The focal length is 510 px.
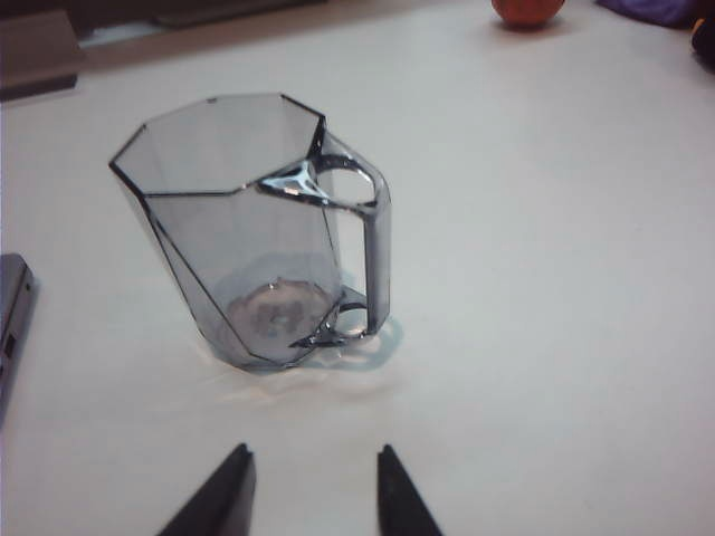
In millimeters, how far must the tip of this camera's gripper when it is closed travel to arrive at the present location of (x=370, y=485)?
112

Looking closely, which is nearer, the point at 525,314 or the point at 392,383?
the point at 392,383

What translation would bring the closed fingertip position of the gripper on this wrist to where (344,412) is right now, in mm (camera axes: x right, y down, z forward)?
(1, 26, 125)

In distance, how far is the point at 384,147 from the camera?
1.262 ft

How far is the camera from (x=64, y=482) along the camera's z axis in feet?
0.68

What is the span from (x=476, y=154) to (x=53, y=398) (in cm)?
29.6

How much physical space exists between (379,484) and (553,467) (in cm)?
6.7

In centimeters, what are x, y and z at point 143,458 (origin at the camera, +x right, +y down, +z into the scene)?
(-9.2, 8.0, 21.3)

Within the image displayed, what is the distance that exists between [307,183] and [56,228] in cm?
25.5

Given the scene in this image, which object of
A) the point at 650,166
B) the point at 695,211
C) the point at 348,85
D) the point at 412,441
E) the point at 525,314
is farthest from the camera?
the point at 348,85

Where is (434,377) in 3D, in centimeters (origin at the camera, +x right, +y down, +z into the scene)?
(3.2, 5.0, 22.9)

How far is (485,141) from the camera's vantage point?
1.241 ft

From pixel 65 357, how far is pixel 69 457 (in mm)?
60

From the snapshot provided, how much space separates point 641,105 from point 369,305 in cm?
31.5

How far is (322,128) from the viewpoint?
19.1 cm

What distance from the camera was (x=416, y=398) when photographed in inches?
8.77

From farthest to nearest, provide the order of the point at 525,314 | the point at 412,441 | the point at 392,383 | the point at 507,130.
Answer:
the point at 507,130, the point at 525,314, the point at 392,383, the point at 412,441

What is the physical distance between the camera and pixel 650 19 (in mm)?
518

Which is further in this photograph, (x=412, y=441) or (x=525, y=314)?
(x=525, y=314)

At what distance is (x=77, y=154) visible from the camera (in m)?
0.42

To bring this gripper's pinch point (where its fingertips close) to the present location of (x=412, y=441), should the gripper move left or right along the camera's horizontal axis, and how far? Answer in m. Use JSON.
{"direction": "right", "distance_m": 0.029}

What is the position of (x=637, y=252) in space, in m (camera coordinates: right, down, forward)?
(0.148, -0.007, 0.277)

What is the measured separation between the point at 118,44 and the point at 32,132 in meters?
0.23

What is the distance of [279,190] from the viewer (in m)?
0.17

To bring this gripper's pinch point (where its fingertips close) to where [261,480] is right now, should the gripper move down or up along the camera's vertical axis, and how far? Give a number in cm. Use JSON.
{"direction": "down", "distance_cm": 4.8}

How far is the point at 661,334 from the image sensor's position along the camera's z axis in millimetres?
236

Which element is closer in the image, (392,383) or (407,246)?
(392,383)
